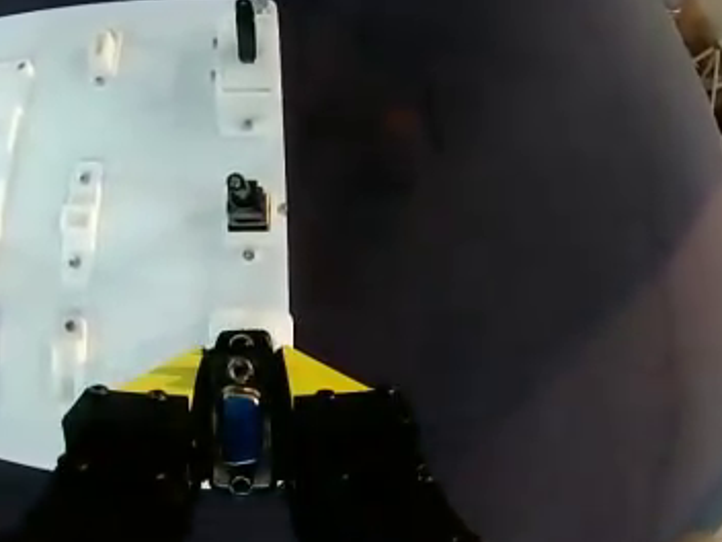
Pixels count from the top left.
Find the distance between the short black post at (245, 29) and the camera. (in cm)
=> Close to 15.4 cm.
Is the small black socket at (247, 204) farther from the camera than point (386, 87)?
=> No.
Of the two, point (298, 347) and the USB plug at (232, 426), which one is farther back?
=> That would be point (298, 347).
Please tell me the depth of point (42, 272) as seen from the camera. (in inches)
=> 6.2 in.
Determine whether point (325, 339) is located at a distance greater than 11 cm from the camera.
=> Yes.
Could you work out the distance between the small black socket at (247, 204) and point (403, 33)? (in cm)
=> Close to 14.9 cm.
